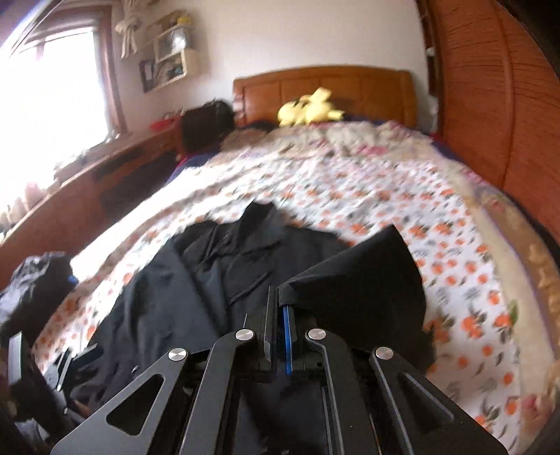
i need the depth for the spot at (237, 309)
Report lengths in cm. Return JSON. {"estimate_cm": 32.2}
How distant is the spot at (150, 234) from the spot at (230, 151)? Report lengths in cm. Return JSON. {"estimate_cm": 86.7}
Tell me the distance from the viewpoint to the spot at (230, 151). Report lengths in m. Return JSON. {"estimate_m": 1.235}
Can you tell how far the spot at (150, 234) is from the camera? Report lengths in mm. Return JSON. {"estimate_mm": 547}
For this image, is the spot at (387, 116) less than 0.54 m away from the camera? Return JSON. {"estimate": false}
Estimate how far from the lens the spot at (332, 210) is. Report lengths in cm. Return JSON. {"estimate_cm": 52.6}
